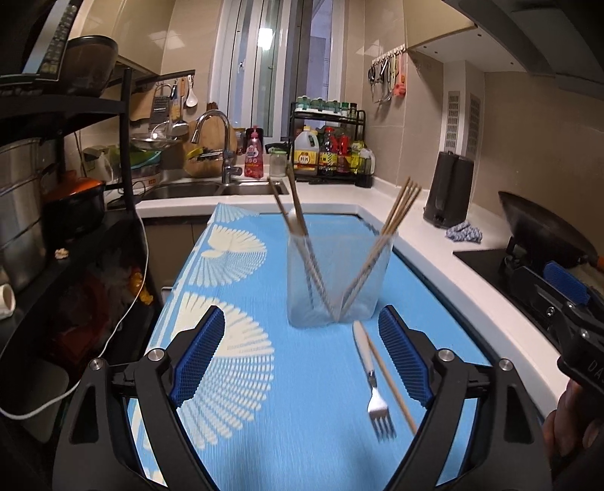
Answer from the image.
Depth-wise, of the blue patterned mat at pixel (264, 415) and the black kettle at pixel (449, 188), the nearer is the blue patterned mat.
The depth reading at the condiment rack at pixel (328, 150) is 1.10 m.
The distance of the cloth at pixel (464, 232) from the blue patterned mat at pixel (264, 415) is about 0.67 m.
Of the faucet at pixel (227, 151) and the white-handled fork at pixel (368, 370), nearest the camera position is the white-handled fork.
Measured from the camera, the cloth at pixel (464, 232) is 0.56 m away.
